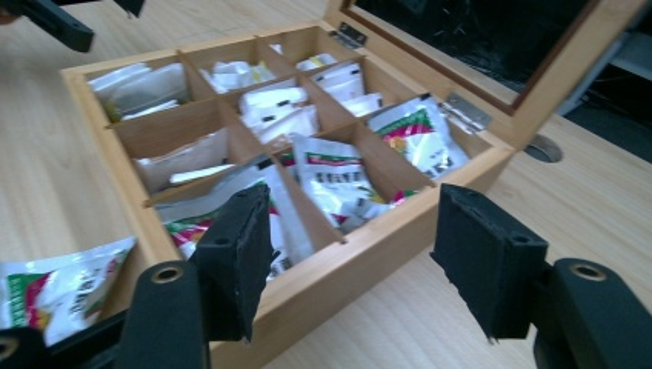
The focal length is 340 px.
* **the loose sachet seen at (x=54, y=289) distance from viewpoint (millimeters):** 202
* **the spot at pixel (x=106, y=332) z-depth (millimeters):** 62
* **farther of the spot at pixel (x=523, y=266) and the spot at pixel (x=448, y=122):** spot at pixel (x=448, y=122)
* **the spot at pixel (x=156, y=188) z distance from camera (millimeters):** 228
* **sensor-to-spot at pixel (x=68, y=137) distance (millimeters):** 291
* **greater camera distance (the spot at pixel (x=337, y=103), the spot at pixel (x=254, y=60)):** spot at pixel (x=254, y=60)
